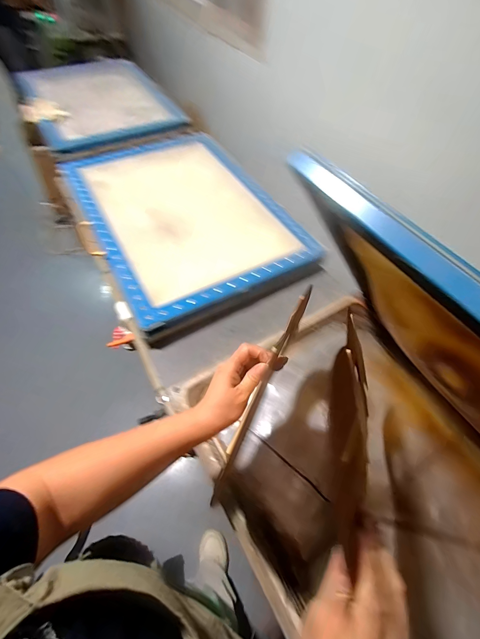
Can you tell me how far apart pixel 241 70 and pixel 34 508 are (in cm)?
147.1

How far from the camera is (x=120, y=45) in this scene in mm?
1776

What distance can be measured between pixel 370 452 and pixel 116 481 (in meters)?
0.444

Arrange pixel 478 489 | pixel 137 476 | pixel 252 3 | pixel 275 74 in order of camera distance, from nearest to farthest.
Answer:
pixel 137 476, pixel 478 489, pixel 252 3, pixel 275 74

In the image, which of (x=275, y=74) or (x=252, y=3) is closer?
(x=252, y=3)

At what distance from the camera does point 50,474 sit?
311mm

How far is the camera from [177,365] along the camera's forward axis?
67.7 cm

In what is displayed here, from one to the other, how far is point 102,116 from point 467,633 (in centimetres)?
170.8

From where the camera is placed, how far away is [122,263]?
0.700 metres

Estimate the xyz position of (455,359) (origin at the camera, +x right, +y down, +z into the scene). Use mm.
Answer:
(231, 43, 314)

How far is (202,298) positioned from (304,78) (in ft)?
3.673

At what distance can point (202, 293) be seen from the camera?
66.0 centimetres

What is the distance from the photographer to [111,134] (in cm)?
106.0

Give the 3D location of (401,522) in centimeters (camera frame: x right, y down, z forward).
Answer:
(26.6, 33.6, 48.4)

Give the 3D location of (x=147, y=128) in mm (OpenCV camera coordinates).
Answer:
(-347, -716, 1099)

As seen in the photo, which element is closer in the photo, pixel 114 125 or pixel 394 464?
pixel 394 464

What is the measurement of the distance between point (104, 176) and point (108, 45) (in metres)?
1.492

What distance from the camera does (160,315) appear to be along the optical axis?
0.631 meters

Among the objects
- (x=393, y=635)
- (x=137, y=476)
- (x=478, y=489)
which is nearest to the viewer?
(x=393, y=635)

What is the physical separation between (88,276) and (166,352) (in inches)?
60.98

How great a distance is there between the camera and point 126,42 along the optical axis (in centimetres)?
177.4

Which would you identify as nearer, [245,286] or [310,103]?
[245,286]

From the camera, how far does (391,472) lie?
52.7 centimetres
